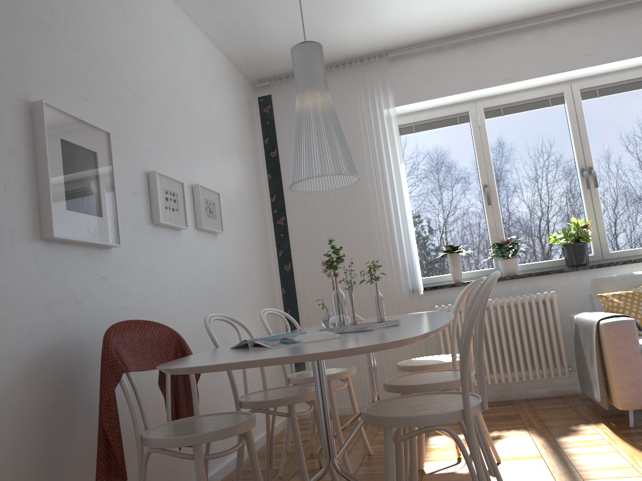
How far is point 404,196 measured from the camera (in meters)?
4.49

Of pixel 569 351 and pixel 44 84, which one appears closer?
pixel 44 84

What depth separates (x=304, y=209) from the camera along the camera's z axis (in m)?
4.67

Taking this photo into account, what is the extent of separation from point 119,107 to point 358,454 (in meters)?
2.31

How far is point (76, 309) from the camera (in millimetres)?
2159

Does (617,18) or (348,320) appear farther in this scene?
(617,18)

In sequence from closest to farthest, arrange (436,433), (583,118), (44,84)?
(44,84), (436,433), (583,118)

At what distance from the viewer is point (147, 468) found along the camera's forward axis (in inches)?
96.9

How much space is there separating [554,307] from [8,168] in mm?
3543

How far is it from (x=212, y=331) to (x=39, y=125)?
43.7 inches

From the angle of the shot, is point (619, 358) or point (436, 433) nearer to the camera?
point (619, 358)

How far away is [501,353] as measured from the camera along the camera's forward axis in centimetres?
428

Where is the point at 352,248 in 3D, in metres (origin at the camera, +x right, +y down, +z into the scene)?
(0.25, -0.02, 4.52)

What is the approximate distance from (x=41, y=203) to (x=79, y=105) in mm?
562

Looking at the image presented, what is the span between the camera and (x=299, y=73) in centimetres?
227

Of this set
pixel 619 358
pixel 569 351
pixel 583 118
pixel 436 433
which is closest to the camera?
pixel 619 358

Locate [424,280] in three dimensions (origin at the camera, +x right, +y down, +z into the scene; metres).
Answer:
(0.87, 0.26, 4.67)

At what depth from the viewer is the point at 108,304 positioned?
2.36 meters

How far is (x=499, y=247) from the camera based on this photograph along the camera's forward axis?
436 centimetres

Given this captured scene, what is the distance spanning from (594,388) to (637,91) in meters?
2.52

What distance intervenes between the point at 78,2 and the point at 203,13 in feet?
4.34

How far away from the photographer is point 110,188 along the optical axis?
7.95ft

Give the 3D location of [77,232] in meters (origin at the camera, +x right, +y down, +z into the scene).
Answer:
(-0.95, -0.07, 2.16)
